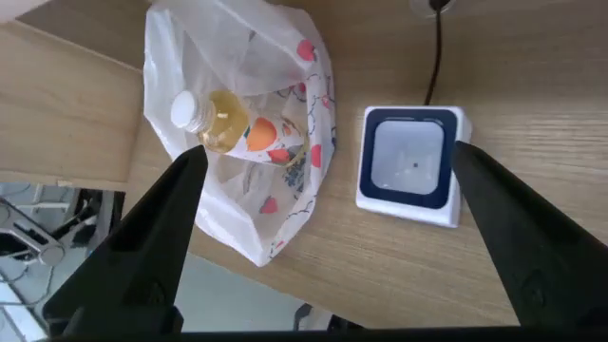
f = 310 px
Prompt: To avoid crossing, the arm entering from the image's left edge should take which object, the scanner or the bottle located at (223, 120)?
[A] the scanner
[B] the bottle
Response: B

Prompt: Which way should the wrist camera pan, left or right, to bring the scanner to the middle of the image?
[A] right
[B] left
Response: A

